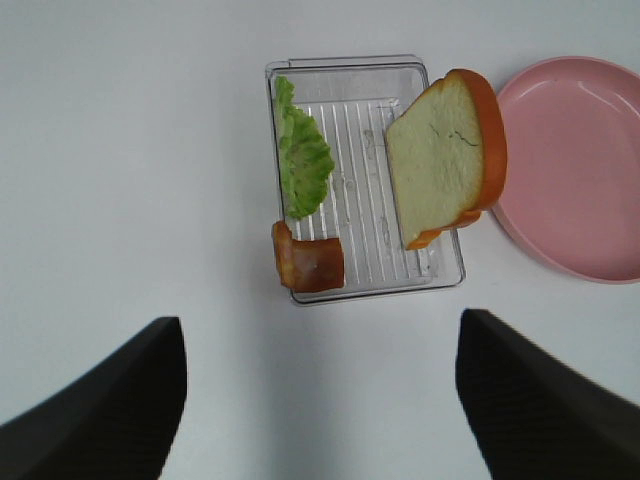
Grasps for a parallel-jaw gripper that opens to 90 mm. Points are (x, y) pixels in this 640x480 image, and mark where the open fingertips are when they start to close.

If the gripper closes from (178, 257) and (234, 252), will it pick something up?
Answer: No

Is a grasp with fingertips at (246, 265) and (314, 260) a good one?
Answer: Yes

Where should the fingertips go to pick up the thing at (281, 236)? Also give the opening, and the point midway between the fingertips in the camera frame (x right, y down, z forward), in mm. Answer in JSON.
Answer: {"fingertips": [[253, 259], [306, 258]], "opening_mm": 37, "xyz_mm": [-26, 28, 343]}

